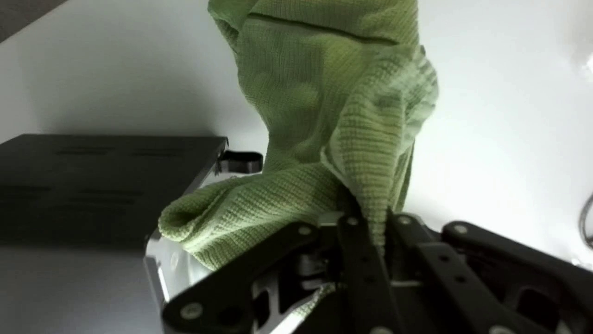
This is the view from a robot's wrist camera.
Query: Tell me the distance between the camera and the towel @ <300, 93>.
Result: 0.179 m
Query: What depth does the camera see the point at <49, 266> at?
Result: 0.208 m
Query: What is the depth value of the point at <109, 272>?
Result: 0.206 m
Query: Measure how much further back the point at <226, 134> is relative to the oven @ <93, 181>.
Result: 0.111 m
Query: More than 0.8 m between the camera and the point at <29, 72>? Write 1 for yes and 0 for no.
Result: 0
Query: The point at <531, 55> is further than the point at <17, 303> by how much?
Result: 0.093 m
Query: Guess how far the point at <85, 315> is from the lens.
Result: 0.223 m
